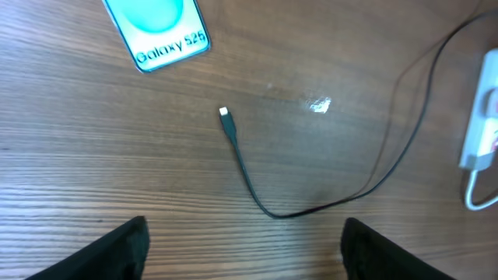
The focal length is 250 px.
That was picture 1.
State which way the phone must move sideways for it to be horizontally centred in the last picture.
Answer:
right
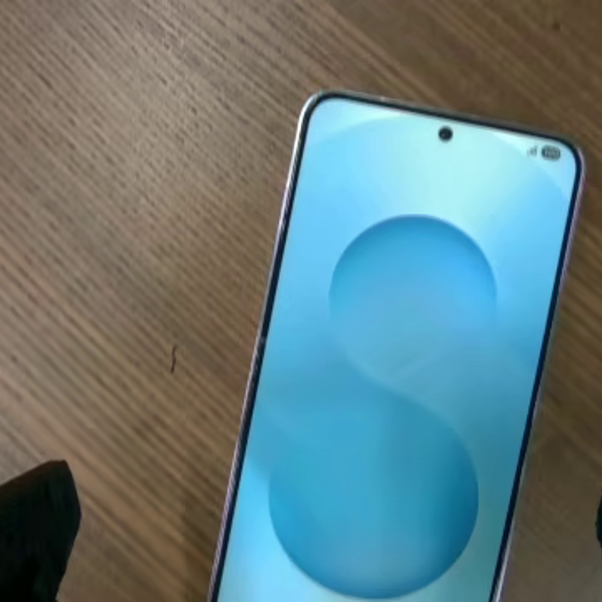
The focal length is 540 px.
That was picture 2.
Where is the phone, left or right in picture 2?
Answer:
right
